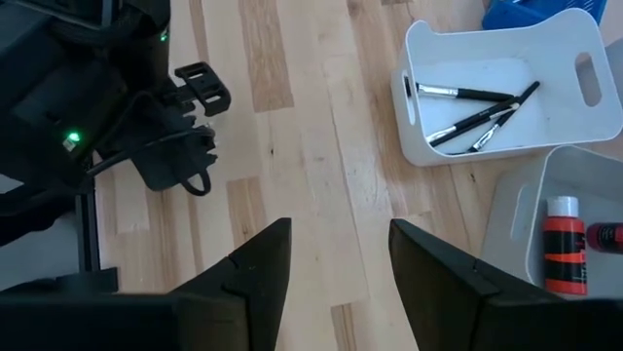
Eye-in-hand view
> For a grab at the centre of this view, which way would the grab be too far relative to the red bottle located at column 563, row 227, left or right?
left
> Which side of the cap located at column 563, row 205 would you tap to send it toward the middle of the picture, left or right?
right
